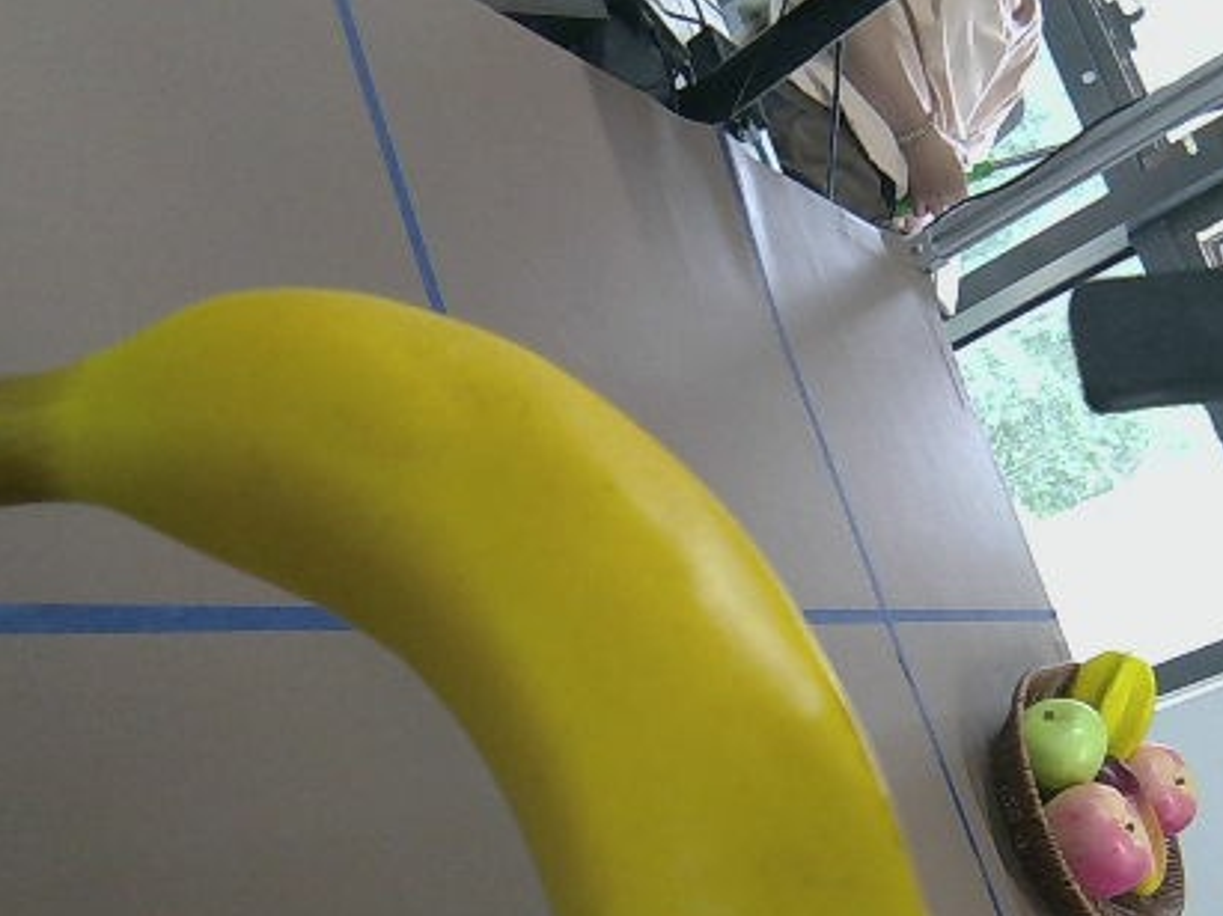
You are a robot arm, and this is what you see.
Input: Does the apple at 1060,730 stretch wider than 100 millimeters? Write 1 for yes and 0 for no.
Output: 0
